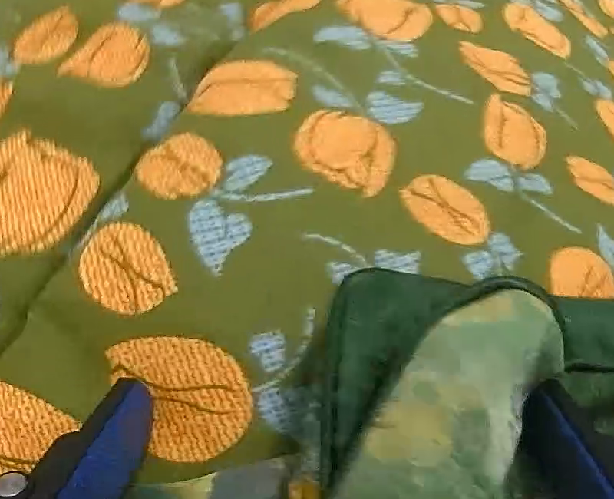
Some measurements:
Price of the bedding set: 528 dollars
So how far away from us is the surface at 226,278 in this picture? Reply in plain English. Its depth is about 5.0 in.
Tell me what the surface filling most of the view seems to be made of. Woven or printed fabric.
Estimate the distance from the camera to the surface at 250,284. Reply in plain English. That's 5.0 in.
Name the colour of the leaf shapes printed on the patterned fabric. The leaf shapes are light blue.
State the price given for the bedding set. The bedding set is priced at 528 dollars.
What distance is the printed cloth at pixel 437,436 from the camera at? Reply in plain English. It's 3.5 in away.
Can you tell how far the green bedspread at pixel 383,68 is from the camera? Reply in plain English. The camera is 7.3 in from the green bedspread at pixel 383,68.
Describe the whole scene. A green fabric with a pattern of orange flower-like shapes and light blue leaves fills most of the view. At the lower right lies a dark green item with a raised edge, along with a mottled pale green piece. Two dark gripper fingers with blue parts reach in from the bottom of the picture.
